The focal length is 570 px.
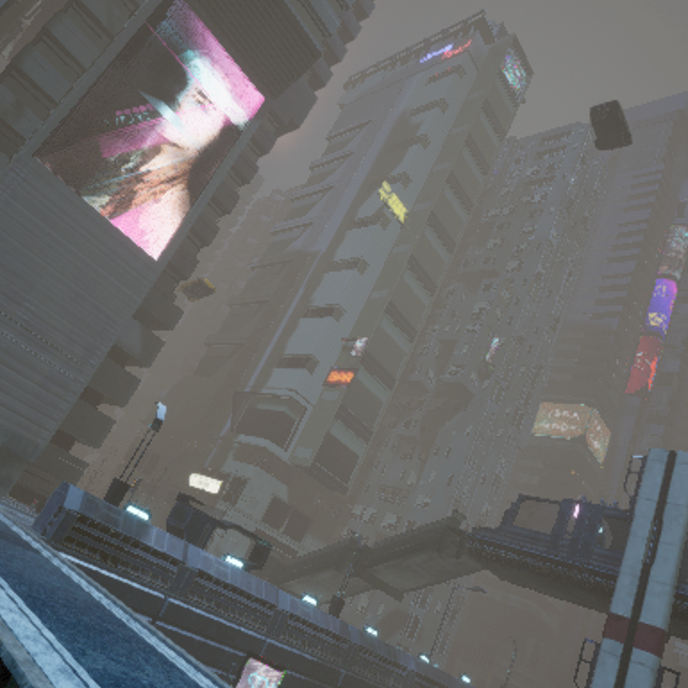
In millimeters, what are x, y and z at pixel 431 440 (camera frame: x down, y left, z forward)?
(12002, -10624, 69979)

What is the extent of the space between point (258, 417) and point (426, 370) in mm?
23940

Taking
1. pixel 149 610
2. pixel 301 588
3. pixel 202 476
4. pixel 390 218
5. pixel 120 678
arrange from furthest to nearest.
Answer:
pixel 390 218
pixel 202 476
pixel 301 588
pixel 149 610
pixel 120 678

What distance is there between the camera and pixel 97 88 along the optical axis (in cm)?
5052

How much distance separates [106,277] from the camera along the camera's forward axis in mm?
31745

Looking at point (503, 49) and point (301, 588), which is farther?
point (503, 49)

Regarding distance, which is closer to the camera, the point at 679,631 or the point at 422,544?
the point at 679,631

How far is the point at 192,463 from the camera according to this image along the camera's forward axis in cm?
5528

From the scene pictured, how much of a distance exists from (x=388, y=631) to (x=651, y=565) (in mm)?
35403

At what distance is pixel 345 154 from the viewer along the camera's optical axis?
76344mm

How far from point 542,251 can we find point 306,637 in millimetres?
59358

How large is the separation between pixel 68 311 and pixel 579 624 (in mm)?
78960

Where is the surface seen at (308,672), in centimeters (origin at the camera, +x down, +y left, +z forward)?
(1624, 178, 2722)

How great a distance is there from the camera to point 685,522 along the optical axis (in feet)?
82.3

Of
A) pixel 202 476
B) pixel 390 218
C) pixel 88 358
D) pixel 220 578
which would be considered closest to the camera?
pixel 220 578

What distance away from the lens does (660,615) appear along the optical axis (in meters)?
23.4

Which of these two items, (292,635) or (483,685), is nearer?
(292,635)

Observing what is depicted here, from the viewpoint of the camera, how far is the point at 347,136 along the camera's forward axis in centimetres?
8096

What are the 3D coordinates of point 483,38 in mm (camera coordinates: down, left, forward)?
(-38698, -17605, 76052)

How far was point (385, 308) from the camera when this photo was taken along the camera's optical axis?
5658cm

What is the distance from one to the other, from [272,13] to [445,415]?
4469 centimetres

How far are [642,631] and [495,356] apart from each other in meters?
45.8

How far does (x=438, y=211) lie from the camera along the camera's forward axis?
208ft
